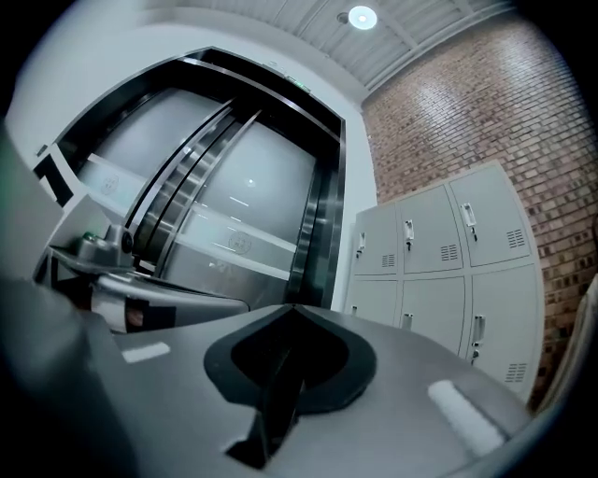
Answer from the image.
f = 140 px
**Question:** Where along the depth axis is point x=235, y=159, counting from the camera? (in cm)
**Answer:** Estimated at 86.4 cm.

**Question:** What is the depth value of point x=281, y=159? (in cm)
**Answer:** Point x=281, y=159 sits about 106.5 cm away.

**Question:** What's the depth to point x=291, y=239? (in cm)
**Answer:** Roughly 94.8 cm from the viewpoint.

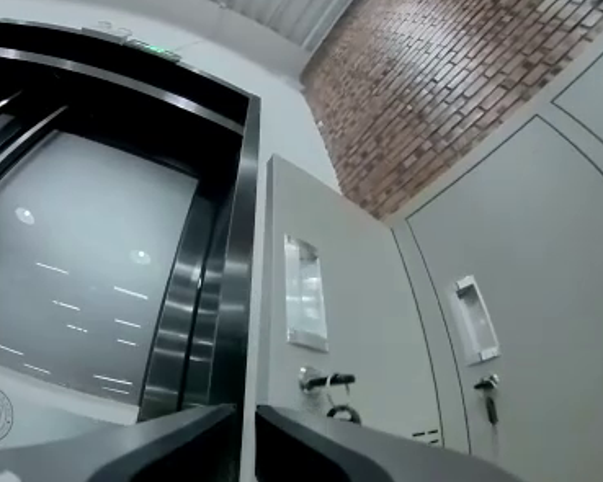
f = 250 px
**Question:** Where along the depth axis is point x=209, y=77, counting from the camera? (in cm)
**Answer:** Estimated at 130.3 cm.

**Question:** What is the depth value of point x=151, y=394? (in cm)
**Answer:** Point x=151, y=394 sits about 45.1 cm away.

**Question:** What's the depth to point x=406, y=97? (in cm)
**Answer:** Roughly 120.8 cm from the viewpoint.

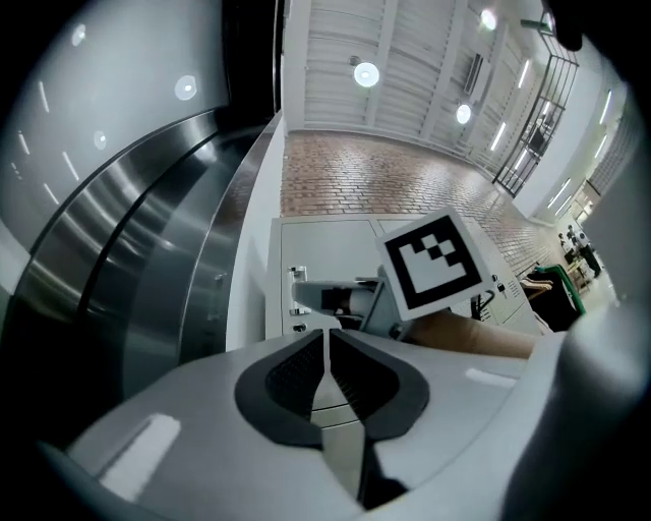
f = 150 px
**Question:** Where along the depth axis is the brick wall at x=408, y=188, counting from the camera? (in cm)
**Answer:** Estimated at 149.0 cm.

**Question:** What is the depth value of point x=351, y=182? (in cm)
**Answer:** Point x=351, y=182 sits about 140.2 cm away.

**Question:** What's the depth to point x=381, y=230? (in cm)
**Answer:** Roughly 43.2 cm from the viewpoint.

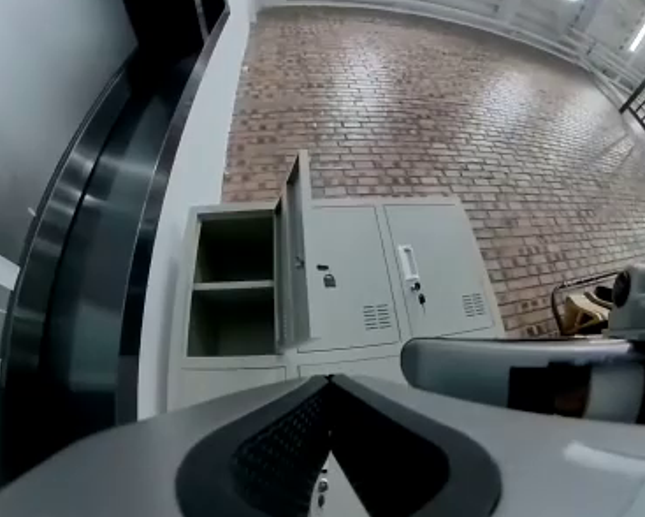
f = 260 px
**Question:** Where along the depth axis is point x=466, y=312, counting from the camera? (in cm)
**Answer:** Estimated at 68.8 cm.

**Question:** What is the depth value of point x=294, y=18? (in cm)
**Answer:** Point x=294, y=18 sits about 232.5 cm away.

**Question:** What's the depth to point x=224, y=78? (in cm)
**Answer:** Roughly 134.5 cm from the viewpoint.

